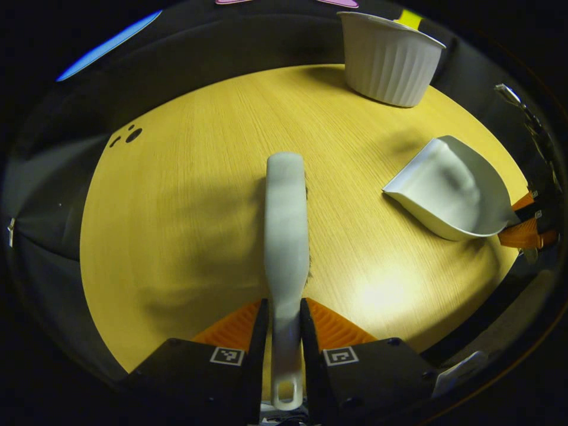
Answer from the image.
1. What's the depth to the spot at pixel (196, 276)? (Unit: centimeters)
about 17.5 cm
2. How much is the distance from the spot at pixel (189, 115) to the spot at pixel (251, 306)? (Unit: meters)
about 0.374 m
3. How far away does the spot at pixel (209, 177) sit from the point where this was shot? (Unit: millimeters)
about 221 mm
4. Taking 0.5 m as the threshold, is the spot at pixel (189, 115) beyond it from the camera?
no
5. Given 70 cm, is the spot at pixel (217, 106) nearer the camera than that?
yes
